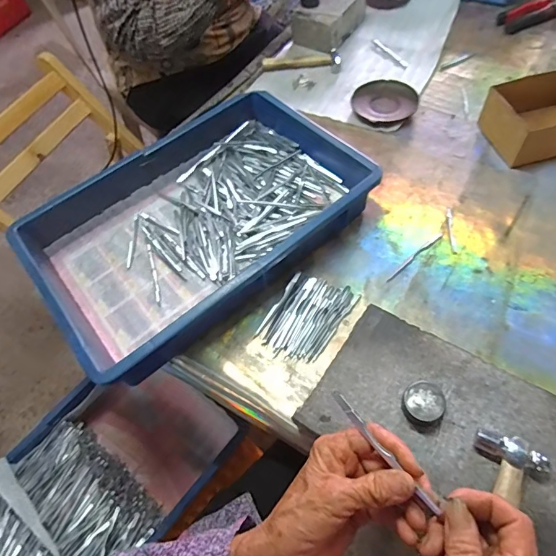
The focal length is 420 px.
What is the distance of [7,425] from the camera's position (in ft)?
3.75

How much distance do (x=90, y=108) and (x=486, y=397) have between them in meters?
1.08

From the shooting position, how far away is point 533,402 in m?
0.40

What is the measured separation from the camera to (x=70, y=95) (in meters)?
1.02

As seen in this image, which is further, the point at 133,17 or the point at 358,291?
the point at 133,17

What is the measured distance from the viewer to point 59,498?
682mm

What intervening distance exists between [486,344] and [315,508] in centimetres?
32.2

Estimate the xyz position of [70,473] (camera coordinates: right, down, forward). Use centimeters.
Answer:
(-32.9, 31.0, 69.2)

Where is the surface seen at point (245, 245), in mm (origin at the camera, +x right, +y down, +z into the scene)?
(-45, -46, 591)

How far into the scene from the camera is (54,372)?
119.4 cm

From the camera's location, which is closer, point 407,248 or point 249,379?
point 249,379

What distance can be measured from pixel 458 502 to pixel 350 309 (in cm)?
28.9

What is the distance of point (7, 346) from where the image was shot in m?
1.28

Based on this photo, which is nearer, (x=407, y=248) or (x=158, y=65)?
(x=407, y=248)

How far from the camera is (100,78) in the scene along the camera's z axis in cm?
102.2

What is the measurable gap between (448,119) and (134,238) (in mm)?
560

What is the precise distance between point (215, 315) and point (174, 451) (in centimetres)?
38.9

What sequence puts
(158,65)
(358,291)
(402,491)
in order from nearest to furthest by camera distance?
(402,491), (358,291), (158,65)

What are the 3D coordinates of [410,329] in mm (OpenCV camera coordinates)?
(145, 55, 452)

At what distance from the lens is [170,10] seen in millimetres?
785

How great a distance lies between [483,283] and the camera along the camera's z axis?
1.753 ft

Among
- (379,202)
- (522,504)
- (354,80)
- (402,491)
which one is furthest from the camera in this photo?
(354,80)

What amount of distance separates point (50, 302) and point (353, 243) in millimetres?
395
